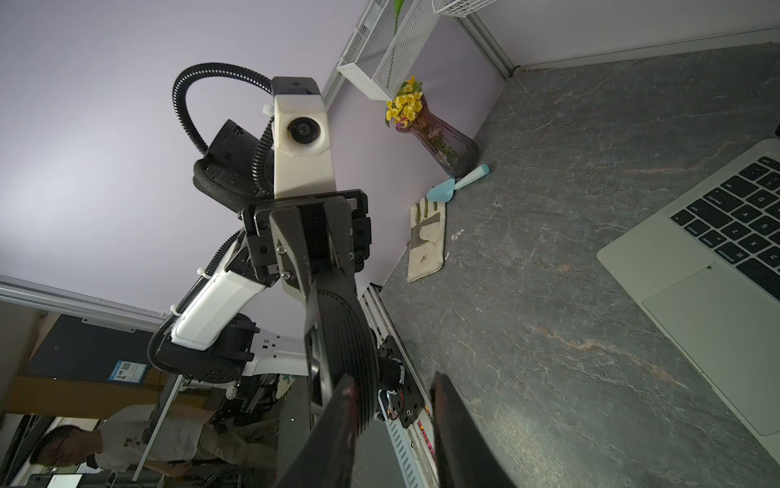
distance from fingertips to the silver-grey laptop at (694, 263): 423mm
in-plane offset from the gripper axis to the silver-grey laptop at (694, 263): 355mm right; 82mm down
